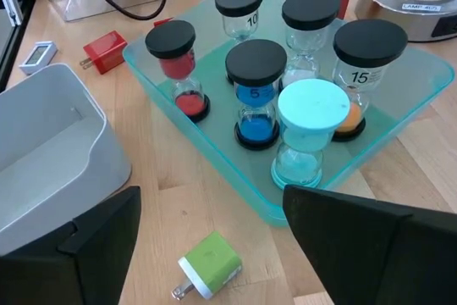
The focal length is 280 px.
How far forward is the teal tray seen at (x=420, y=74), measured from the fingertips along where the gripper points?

about 14.2 cm

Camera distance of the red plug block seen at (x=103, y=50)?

about 39.0 cm

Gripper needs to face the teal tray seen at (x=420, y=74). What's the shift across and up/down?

18.2 cm right and 3.6 cm up

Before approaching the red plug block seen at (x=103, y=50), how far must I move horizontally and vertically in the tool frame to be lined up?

13.5 cm left and 5.3 cm up

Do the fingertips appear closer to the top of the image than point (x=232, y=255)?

yes

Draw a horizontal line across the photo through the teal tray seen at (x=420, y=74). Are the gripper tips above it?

no

